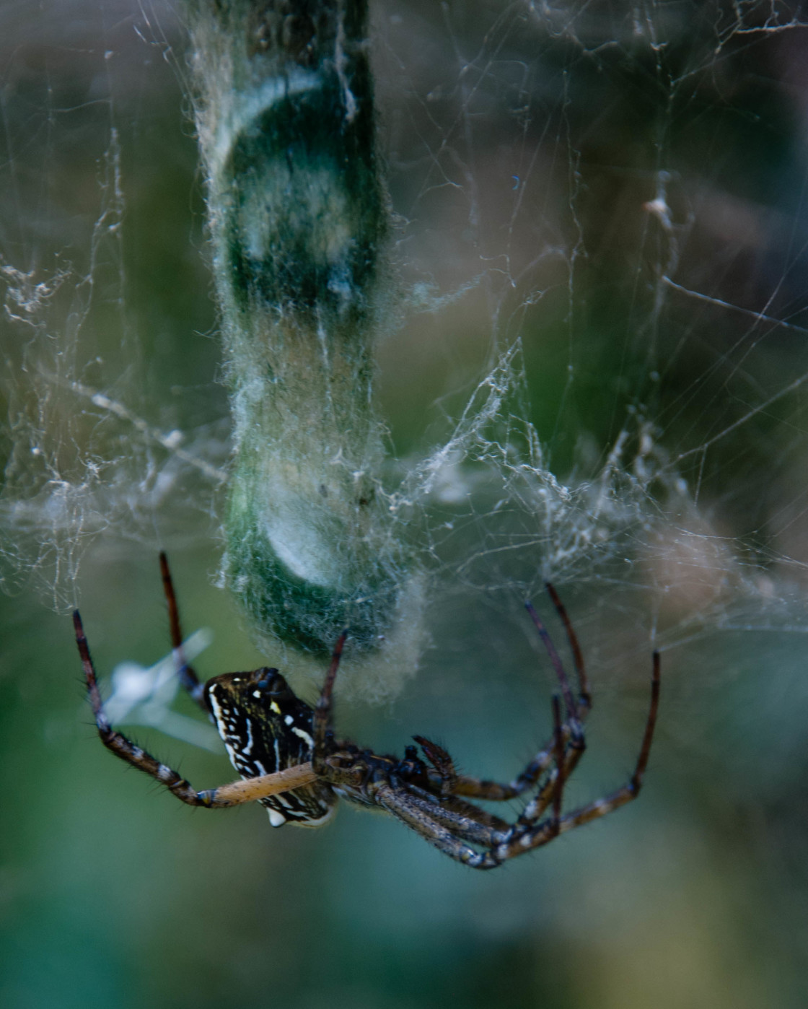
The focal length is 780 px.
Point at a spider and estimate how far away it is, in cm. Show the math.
Location: (360, 776)
Endpoints: (98, 719), (638, 792)
Span in the image = √((638 - 98)² + (792 - 719)²) = 545 px
Real span ≈ 4.0 cm
Distance from the camera = focal length × real span / span in the image = 780 × 4.0 / 545 = 5.7 cm
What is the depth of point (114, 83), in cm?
5.9
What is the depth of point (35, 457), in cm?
6.8
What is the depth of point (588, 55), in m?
0.05
